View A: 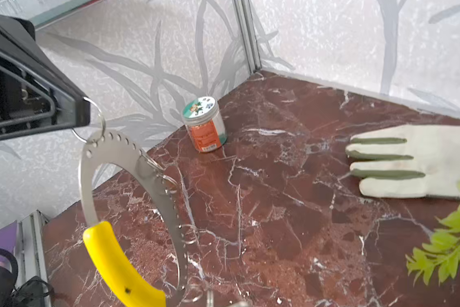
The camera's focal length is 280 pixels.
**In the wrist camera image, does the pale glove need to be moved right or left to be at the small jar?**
left

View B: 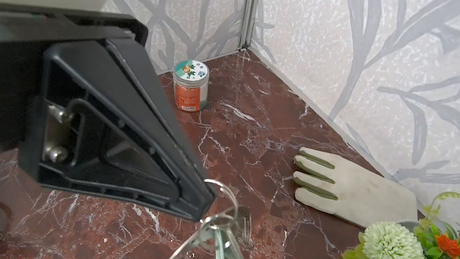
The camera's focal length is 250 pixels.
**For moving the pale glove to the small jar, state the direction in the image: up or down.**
up

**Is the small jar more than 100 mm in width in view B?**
no

